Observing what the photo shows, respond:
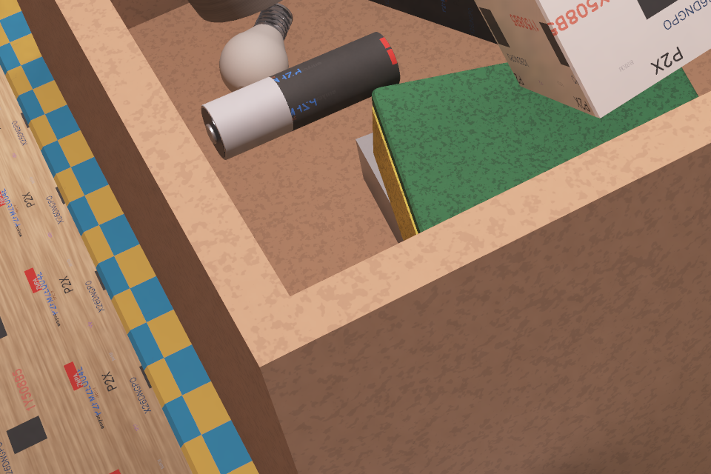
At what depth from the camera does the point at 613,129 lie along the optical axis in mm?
437

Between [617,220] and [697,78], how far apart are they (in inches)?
13.04

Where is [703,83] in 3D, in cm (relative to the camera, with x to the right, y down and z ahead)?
(16.2, -7.2, 58.9)

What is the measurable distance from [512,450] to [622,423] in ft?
0.129

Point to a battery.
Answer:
(299, 95)

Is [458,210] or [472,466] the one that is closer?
[472,466]

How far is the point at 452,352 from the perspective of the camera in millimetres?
290

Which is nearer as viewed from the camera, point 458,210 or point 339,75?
point 458,210

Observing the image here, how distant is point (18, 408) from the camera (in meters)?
1.529

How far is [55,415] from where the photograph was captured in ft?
4.970

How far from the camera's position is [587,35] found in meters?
0.375

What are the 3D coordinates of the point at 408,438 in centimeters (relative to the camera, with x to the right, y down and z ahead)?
(1.3, 4.9, 30.7)

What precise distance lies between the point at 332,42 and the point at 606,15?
11.16 inches

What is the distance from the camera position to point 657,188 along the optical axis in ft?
0.928

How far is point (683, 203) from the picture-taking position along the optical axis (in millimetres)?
292

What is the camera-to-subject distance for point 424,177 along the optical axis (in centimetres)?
42.6

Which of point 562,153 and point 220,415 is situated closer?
point 562,153

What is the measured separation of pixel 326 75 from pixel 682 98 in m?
0.126
